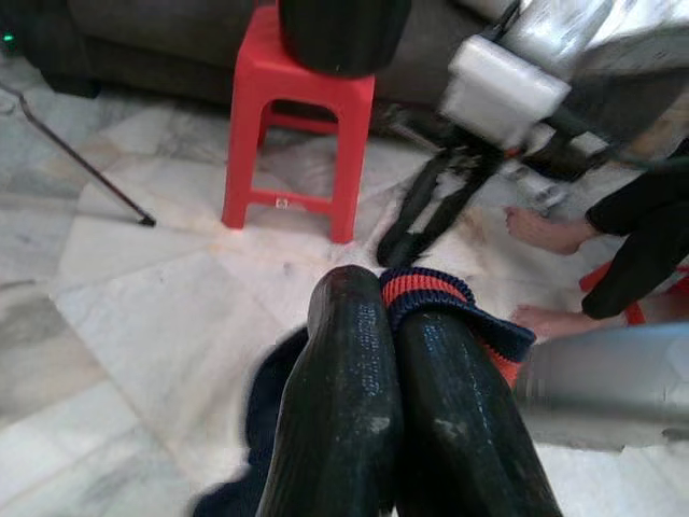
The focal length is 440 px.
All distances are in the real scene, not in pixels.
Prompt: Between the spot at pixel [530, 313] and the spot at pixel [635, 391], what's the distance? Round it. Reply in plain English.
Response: Measured point to point, the spot at pixel [530, 313] and the spot at pixel [635, 391] are 84 cm apart.

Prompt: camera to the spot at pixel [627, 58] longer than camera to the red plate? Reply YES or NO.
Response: I don't see the red plate anywhere in the frame.

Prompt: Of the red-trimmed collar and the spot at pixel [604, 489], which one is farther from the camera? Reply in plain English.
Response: Comparing the spot at pixel [604, 489] with the red-trimmed collar, the object at greater depth is the spot at pixel [604, 489].

